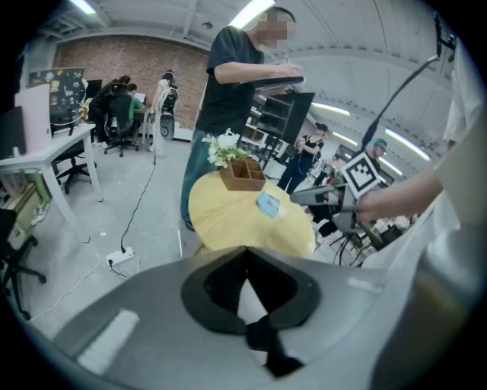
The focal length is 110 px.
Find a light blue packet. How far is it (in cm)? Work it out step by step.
Pixel: (268, 203)
Opposite edges: (257, 197), (279, 211)
Span in the image = √((279 - 257)² + (211 - 197)²) = 26 px
Actual span ≈ 11.9 cm
Depth = focal length × actual span / span in the image = 110 × 11.9 / 26 = 50.3 cm
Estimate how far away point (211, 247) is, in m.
0.277
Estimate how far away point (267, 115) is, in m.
1.892
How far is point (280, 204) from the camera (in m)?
0.585
